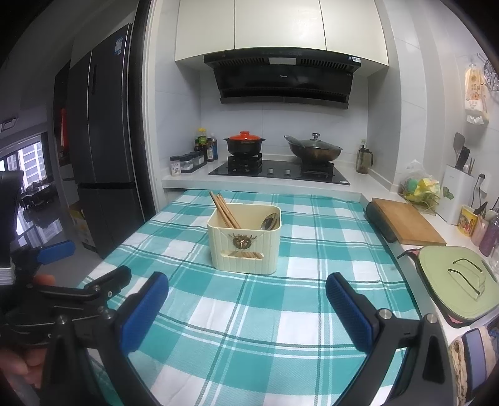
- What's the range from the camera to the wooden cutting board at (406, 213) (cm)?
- About 52.9cm.
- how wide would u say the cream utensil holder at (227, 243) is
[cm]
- About 15.3cm.
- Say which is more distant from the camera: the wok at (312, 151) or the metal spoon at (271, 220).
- The wok.
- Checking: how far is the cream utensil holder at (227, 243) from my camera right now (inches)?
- About 16.0in.
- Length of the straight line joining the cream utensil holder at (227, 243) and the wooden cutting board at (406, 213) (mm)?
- About 651mm.
